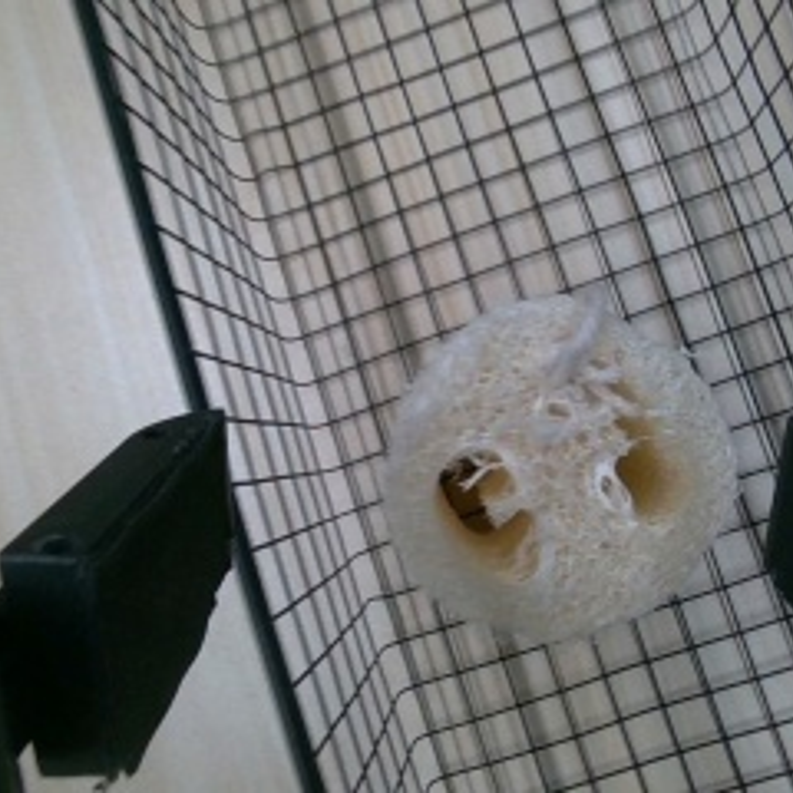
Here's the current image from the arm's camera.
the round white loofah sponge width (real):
61 mm.
